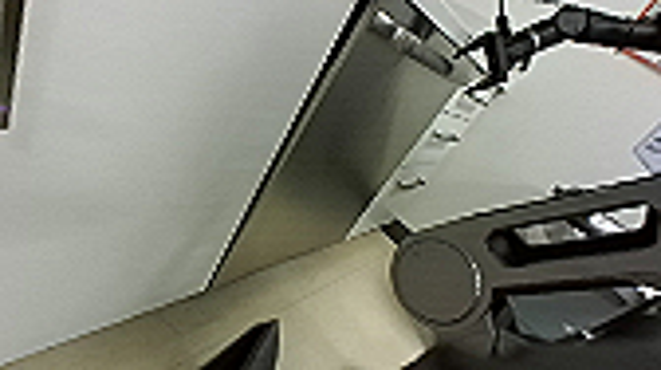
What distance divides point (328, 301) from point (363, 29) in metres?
0.901

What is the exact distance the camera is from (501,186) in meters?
1.584

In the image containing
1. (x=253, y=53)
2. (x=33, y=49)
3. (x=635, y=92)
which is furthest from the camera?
(x=635, y=92)

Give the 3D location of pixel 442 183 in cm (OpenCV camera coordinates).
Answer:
(54.0, -0.8, 171.7)

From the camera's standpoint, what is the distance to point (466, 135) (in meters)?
1.630

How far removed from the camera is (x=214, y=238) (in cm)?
74.5

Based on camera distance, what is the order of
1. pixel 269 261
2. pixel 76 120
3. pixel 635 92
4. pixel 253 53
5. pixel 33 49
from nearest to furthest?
pixel 33 49 → pixel 76 120 → pixel 253 53 → pixel 269 261 → pixel 635 92

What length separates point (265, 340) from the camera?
105 millimetres

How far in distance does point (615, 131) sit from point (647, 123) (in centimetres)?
9.3

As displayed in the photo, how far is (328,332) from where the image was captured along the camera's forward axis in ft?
3.567

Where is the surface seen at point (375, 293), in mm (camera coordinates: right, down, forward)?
(176, 424, 1388)

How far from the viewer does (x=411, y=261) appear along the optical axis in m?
0.458

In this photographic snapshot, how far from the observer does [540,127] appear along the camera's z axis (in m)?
1.474

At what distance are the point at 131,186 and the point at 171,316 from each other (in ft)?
1.576

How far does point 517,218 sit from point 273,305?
835 millimetres

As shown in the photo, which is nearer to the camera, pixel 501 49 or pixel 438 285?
pixel 438 285

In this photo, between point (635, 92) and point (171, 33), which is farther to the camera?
point (635, 92)

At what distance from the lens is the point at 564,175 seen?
1.457 m

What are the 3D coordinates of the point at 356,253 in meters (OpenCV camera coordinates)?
(0.111, 0.302, 1.552)

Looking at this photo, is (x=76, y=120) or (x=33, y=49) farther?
(x=76, y=120)

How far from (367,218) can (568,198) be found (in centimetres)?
108.1

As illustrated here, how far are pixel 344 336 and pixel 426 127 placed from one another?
72.7cm

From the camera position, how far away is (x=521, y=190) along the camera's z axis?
1.548m
